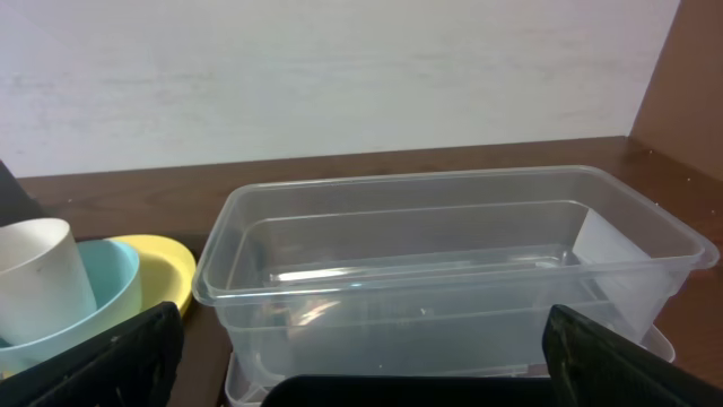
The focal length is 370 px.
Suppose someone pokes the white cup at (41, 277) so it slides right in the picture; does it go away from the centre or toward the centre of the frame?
Toward the centre.
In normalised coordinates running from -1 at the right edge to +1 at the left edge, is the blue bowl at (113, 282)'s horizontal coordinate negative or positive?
Positive.
